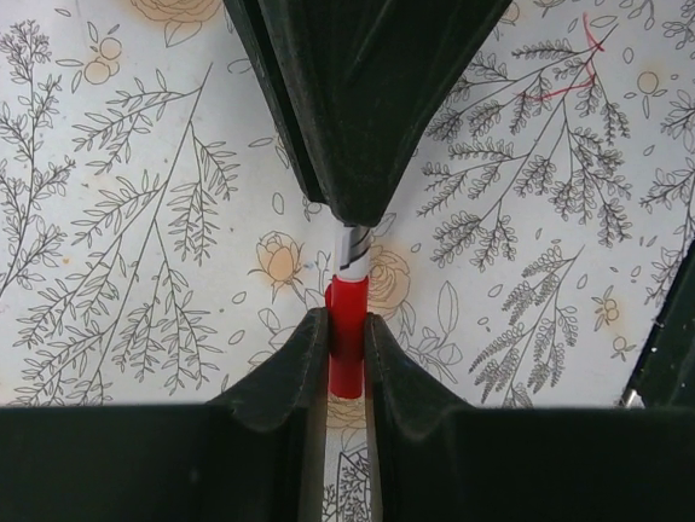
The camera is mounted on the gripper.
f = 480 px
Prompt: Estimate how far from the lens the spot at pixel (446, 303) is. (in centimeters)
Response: ~18.9 centimeters

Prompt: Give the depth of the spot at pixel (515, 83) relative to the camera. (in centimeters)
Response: ~18.9 centimeters

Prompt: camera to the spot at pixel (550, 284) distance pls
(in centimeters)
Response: ~19.1 centimeters

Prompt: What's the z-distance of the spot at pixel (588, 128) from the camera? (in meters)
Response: ~0.191 meters

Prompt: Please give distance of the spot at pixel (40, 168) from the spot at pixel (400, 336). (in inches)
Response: ~6.0 inches

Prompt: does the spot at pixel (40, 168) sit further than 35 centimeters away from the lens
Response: No

